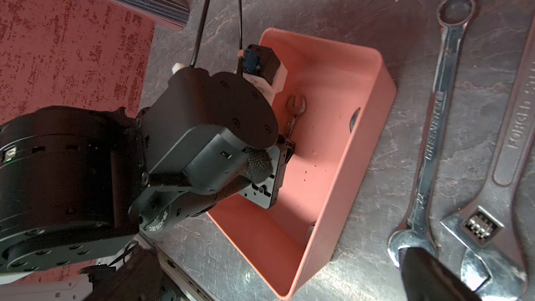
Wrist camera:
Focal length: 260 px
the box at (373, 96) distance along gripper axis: 16 cm
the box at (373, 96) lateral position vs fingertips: right 9 cm
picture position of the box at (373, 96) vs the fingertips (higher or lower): higher
